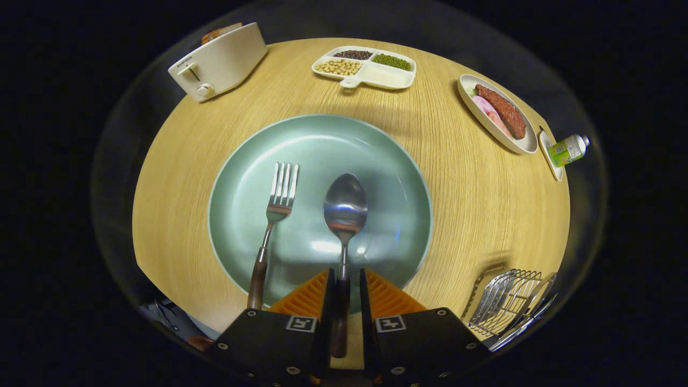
What's the 3D distance the surface at (341, 236) to the spoon near (344, 206)? The distance is about 3.1 cm.
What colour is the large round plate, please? The large round plate is pale green.
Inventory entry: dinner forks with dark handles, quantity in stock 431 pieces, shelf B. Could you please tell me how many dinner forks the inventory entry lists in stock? 431 pieces
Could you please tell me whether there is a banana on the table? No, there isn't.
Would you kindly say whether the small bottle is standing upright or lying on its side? The small bottle is lying on its side.
